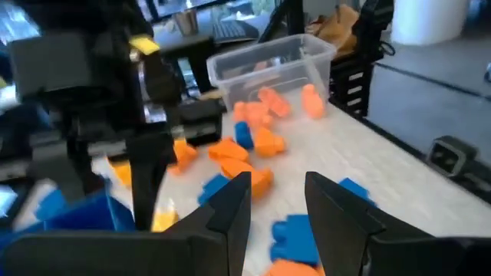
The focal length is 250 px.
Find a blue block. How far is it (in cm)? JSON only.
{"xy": [294, 248], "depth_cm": 29.3}
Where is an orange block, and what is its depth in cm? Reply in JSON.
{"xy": [273, 100], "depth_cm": 53.6}
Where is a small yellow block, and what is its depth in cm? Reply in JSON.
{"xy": [166, 218], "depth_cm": 37.1}
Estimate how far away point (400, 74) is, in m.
2.31
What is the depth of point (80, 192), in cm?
17.2
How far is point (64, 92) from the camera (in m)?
0.15
